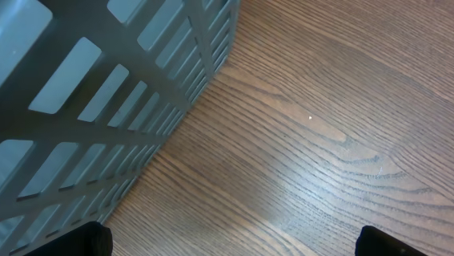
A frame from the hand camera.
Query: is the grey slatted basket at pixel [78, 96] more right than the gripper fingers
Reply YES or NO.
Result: NO.
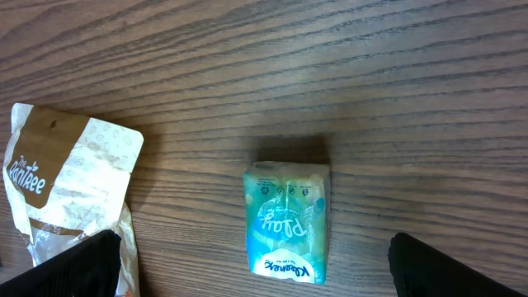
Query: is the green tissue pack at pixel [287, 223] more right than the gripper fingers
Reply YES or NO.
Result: YES.
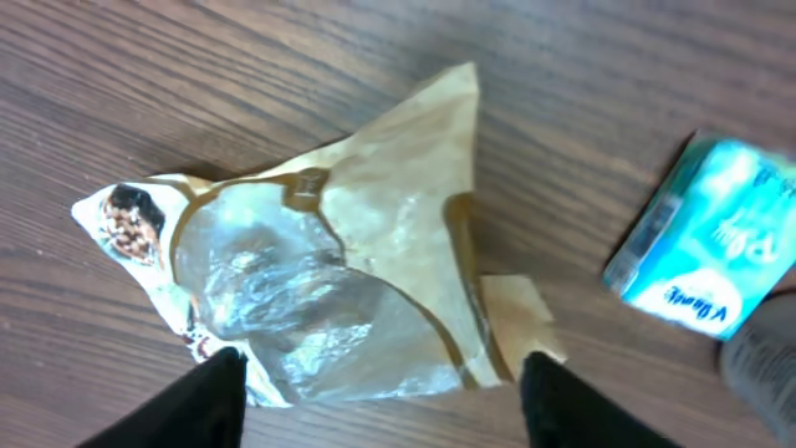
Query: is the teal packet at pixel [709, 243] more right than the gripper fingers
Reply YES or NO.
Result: YES.
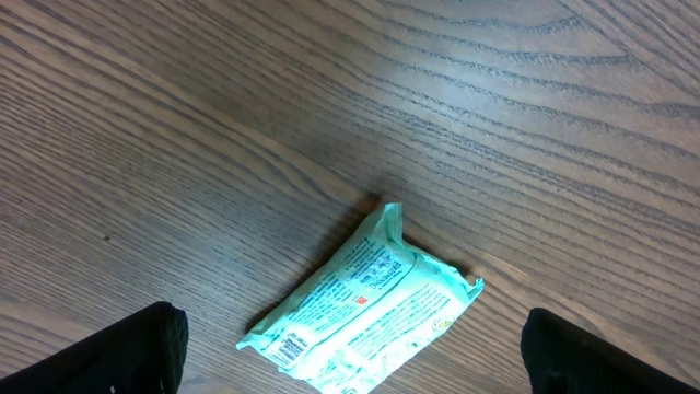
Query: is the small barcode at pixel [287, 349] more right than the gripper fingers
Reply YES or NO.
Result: NO.
